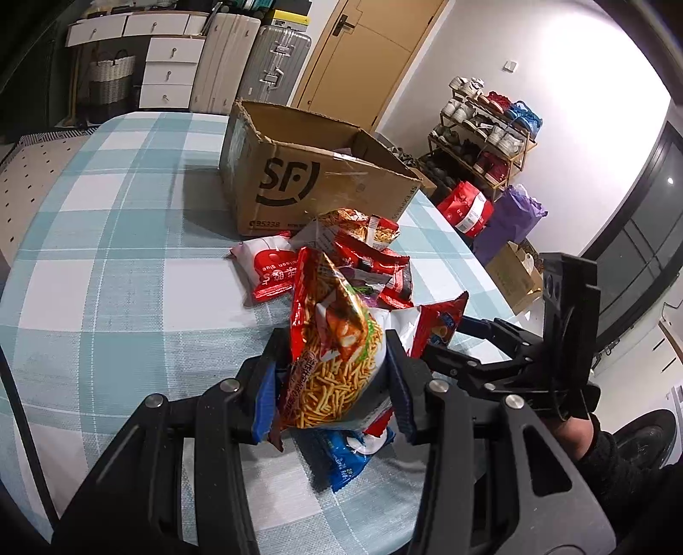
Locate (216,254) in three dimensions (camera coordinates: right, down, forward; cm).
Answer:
(-11.2, -1.3, 23.1)

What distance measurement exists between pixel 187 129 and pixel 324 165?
33.4 centimetres

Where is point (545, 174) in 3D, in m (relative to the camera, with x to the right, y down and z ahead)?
(1.383, -0.614, 1.232)

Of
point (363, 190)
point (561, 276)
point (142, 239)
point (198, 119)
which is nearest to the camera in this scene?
point (561, 276)

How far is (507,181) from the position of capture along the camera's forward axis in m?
1.34

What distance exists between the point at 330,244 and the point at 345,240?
0.03m

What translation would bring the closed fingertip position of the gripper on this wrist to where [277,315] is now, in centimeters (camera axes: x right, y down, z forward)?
(-4.8, 0.6, 8.6)

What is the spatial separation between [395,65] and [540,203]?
71.29 inches

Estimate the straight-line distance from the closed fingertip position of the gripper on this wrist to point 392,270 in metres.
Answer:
0.10

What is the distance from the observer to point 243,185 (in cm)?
22.2

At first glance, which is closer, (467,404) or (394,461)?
(467,404)

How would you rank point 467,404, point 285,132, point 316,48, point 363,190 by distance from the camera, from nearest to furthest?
1. point 467,404
2. point 363,190
3. point 285,132
4. point 316,48

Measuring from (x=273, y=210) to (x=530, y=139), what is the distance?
1.74 m

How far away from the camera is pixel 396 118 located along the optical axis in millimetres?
2257

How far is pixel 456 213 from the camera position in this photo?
1.03 m

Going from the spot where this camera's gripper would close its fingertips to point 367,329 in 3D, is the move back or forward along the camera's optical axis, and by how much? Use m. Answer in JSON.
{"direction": "back", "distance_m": 0.031}

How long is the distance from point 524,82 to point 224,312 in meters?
2.22

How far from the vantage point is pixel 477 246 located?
1383 mm

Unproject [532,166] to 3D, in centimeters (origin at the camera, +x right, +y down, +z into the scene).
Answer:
(132.4, -68.2, 129.8)

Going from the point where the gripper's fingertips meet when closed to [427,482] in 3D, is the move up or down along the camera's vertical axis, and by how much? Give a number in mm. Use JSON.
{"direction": "down", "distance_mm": 18}

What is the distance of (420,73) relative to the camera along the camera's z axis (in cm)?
191.7

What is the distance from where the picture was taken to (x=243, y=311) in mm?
205

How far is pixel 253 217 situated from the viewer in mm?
235

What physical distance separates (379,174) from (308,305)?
7.52 inches

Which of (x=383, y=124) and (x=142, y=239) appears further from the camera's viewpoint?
(x=383, y=124)

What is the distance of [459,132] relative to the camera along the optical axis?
1.58 m

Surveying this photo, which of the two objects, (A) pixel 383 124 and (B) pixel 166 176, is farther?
(A) pixel 383 124
